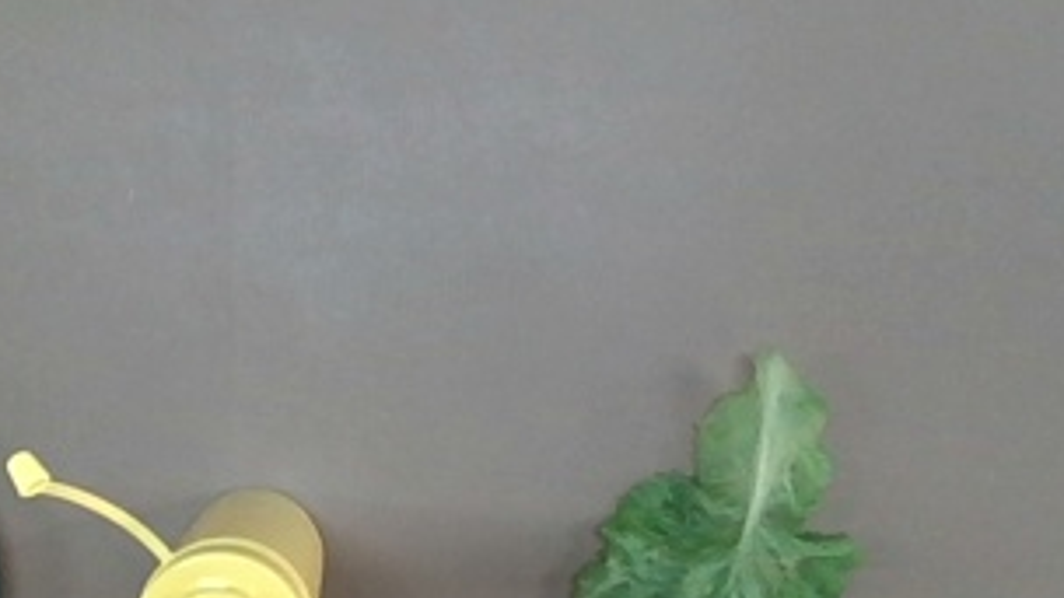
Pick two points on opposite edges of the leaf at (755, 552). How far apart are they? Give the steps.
Actual size ≈ 10.4 cm
Edges: (636, 490), (841, 597)
Apparent size = √((841 - 636)² + (597 - 490)²) = 231 px
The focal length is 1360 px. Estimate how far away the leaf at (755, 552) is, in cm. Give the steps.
Depth = focal length · actual size / apparent size = 1360 · 10.4 / 231 = 61.2 cm
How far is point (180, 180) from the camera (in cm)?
62.6
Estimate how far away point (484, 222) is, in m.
0.623
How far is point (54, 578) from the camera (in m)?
0.636
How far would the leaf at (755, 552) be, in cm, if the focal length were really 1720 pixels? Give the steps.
Depth = focal length · actual size / apparent size = 1720 · 10.4 / 231 = 77.4 cm
